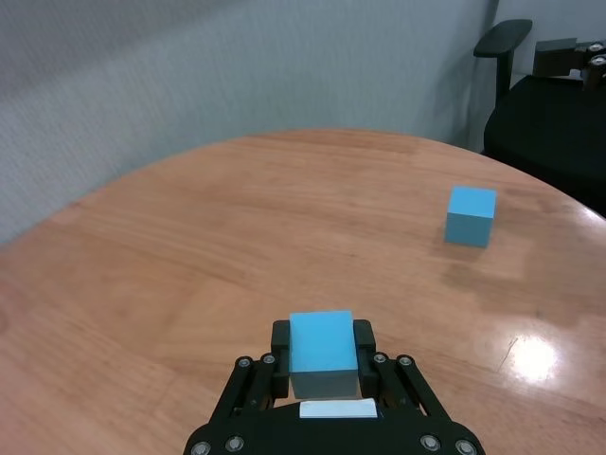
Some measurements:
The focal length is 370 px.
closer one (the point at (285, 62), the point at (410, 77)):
The point at (285, 62)
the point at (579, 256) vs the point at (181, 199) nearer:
The point at (579, 256)
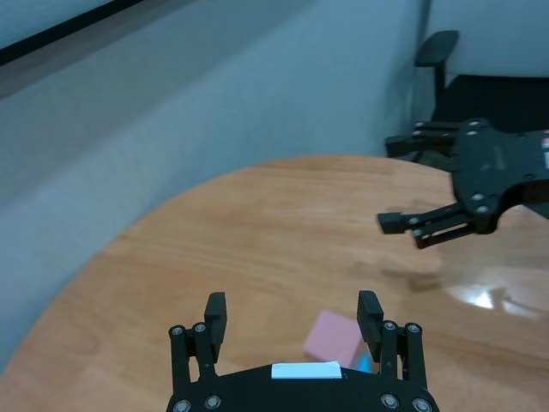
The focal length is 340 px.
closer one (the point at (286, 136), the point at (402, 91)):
The point at (286, 136)
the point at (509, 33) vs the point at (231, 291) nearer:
The point at (231, 291)
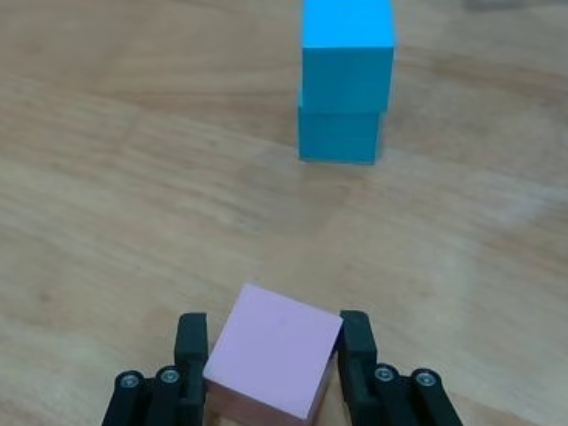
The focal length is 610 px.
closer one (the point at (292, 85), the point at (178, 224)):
The point at (178, 224)
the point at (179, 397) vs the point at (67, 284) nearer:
The point at (179, 397)
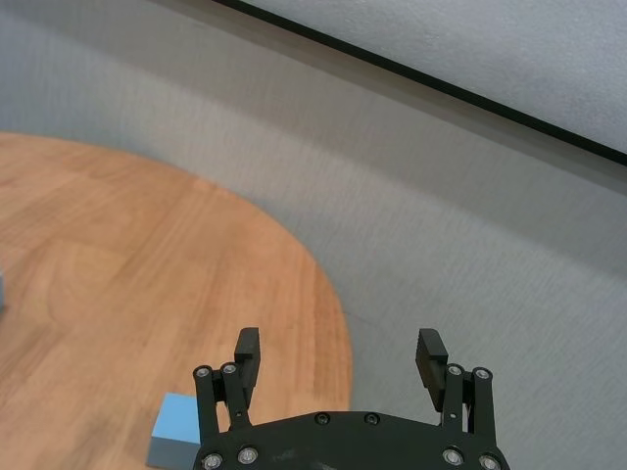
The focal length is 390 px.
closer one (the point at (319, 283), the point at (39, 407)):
The point at (39, 407)
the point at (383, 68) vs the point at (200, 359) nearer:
The point at (200, 359)
